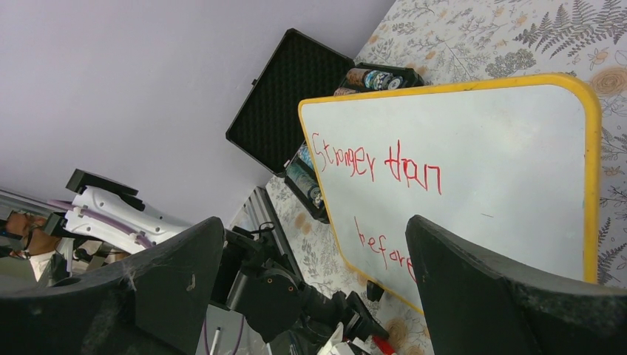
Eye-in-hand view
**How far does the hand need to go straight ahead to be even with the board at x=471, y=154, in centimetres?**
9.2

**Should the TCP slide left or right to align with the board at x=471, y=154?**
right

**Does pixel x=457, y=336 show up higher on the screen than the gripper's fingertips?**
no

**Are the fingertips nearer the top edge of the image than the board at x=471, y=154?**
no

